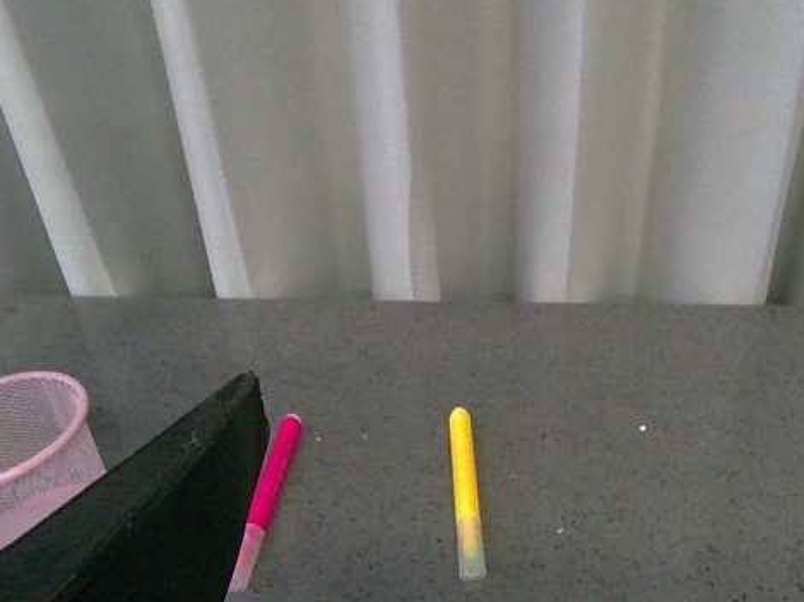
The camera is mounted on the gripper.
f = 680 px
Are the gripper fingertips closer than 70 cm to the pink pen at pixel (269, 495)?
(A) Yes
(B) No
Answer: (A)
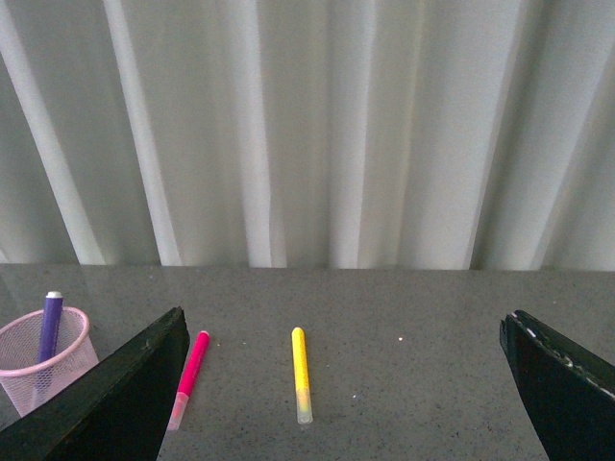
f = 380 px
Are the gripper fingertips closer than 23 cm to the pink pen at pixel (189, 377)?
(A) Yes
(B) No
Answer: (B)
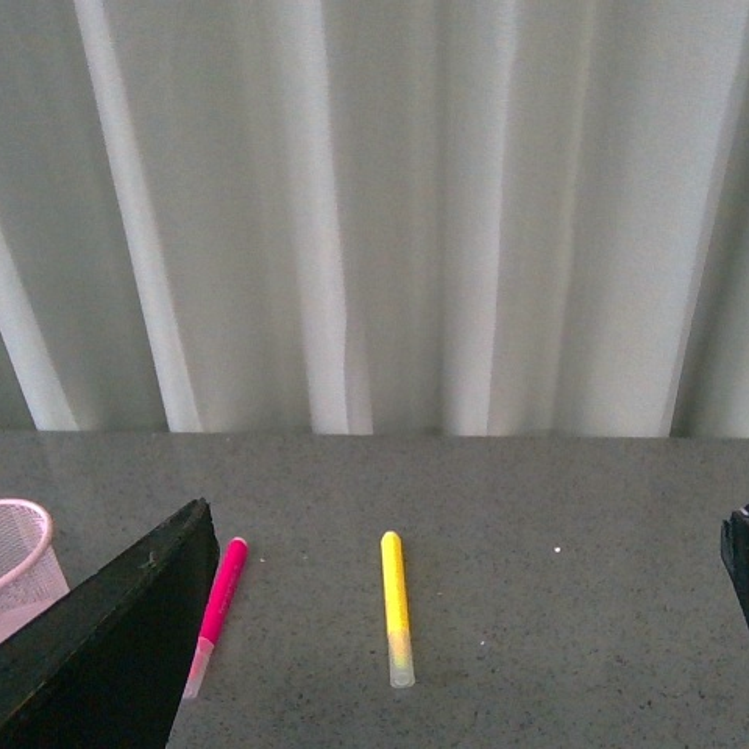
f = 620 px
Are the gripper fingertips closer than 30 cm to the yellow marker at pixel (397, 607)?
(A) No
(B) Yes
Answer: (A)
